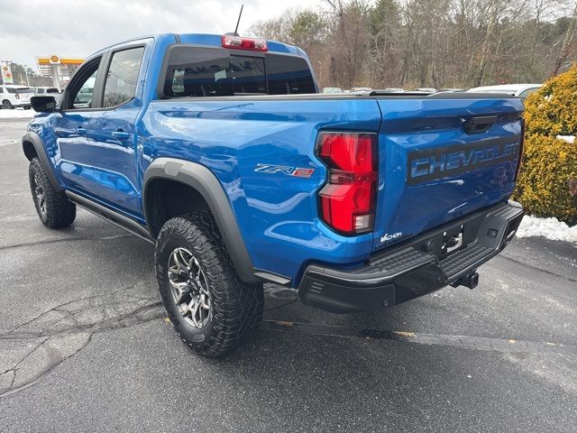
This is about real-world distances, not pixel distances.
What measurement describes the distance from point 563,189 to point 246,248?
14.3 feet

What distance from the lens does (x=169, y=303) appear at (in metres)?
2.79

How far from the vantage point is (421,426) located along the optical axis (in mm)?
2107

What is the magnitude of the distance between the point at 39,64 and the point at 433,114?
48.9 meters

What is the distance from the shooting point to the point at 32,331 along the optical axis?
2844 mm

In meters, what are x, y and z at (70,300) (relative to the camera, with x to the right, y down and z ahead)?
(-1.73, 0.67, 3.27)

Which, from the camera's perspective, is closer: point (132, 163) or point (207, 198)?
point (207, 198)

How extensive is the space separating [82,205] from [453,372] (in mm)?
3534

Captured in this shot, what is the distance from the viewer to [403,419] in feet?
7.04

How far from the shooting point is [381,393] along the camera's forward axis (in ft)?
7.66

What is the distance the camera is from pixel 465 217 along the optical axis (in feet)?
8.04

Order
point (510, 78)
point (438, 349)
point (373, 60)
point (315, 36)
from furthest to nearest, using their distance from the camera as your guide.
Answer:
1. point (315, 36)
2. point (373, 60)
3. point (510, 78)
4. point (438, 349)

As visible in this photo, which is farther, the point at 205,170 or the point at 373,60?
the point at 373,60

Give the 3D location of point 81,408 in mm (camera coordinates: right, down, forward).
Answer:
(-1095, 1014, 2174)

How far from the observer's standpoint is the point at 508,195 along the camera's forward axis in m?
2.80

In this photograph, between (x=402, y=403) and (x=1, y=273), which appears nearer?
(x=402, y=403)

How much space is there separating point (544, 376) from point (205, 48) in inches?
126

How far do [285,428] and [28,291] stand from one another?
101 inches

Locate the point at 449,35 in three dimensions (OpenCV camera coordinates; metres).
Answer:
(9.99, -11.22, 25.50)

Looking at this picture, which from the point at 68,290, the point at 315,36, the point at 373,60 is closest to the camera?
the point at 68,290

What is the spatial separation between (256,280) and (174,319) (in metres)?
0.90

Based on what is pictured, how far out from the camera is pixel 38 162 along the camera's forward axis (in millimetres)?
4703

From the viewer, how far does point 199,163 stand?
229cm
